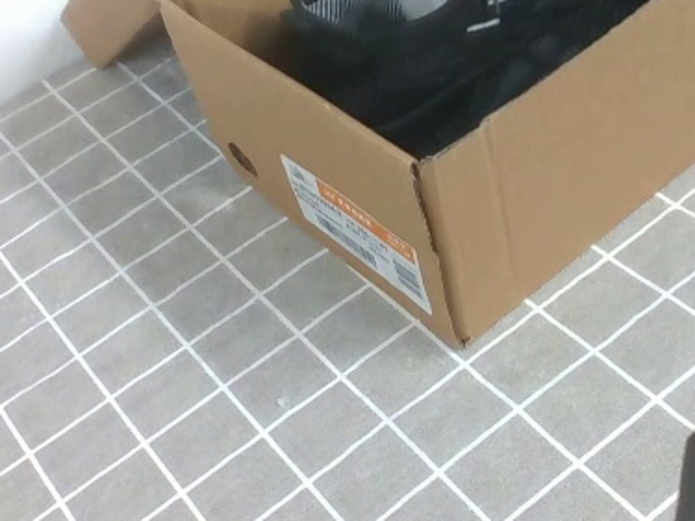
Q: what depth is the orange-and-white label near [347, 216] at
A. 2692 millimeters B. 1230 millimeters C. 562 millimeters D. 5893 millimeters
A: C.
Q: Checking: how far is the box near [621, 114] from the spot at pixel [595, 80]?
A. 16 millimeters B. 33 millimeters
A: B.
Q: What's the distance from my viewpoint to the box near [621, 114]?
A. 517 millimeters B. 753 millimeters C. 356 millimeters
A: A.
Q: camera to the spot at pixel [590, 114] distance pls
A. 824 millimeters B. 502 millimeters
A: B.
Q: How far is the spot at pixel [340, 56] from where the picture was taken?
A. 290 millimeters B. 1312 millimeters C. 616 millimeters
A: C.
